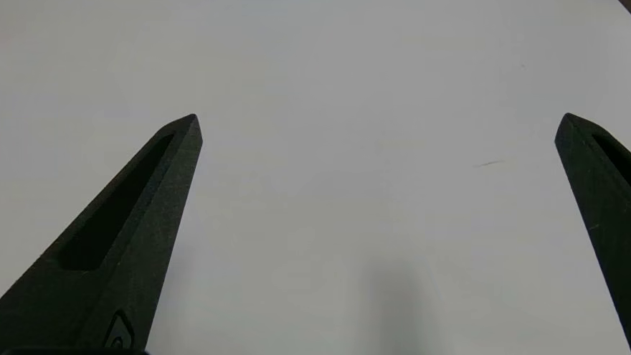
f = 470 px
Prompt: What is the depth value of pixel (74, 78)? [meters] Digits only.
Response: 0.30

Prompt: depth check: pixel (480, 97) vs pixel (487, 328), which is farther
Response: pixel (480, 97)

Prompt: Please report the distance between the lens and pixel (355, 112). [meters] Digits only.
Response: 0.30

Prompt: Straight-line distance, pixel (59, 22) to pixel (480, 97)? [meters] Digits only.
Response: 0.31

